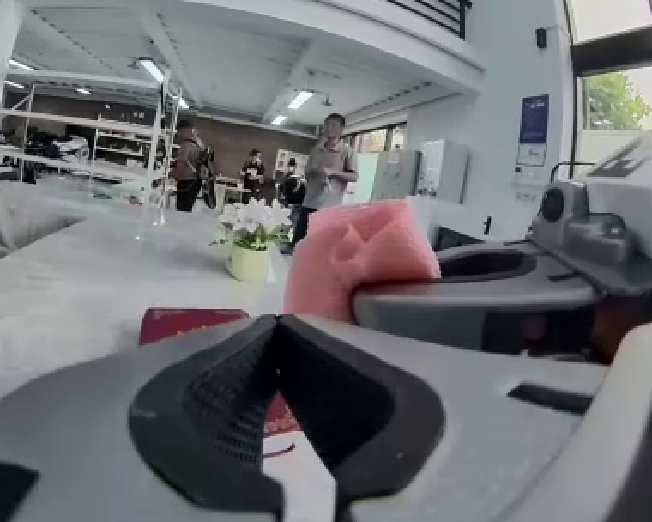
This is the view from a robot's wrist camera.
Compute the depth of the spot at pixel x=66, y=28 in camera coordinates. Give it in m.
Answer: Approximately 1.45 m
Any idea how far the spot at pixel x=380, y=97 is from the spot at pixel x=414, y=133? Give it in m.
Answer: Approximately 0.92 m
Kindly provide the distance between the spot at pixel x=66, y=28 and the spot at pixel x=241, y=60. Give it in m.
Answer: Approximately 2.76 m
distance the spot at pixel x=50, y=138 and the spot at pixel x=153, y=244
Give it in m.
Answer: Approximately 2.45 m
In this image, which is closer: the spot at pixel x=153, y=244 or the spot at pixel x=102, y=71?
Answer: The spot at pixel x=153, y=244
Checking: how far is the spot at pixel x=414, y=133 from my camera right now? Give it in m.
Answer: Approximately 3.64 m
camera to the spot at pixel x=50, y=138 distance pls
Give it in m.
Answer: Approximately 1.41 m
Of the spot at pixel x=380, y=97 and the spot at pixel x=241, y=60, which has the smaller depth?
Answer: The spot at pixel x=241, y=60
